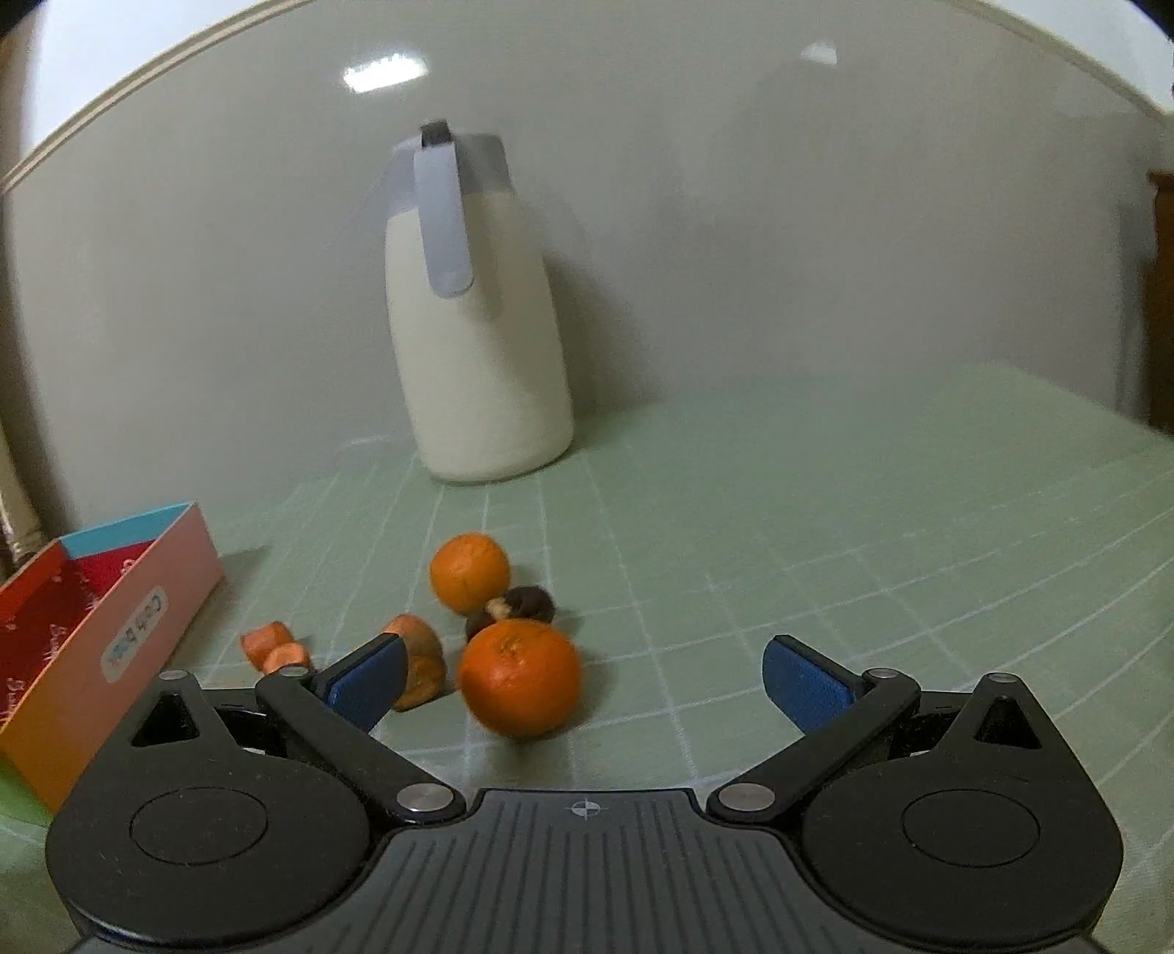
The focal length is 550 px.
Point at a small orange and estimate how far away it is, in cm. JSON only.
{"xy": [519, 674], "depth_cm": 16.7}
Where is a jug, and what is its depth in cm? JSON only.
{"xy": [470, 310], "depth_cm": 34.4}
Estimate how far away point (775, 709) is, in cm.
17.3
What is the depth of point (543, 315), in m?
0.38
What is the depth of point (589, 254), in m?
0.48
